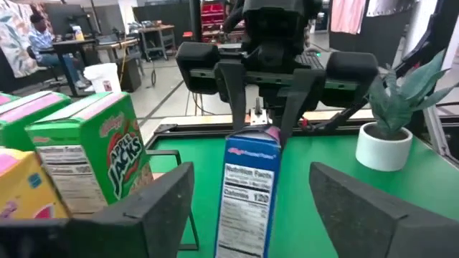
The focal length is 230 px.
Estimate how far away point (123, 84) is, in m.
4.085
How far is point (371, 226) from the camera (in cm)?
6.7
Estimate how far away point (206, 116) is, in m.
0.821
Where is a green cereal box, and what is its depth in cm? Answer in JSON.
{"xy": [87, 138], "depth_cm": 16.1}
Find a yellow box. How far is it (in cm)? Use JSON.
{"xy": [29, 199], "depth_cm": 11.7}
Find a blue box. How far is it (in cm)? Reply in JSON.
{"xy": [252, 147], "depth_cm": 16.3}
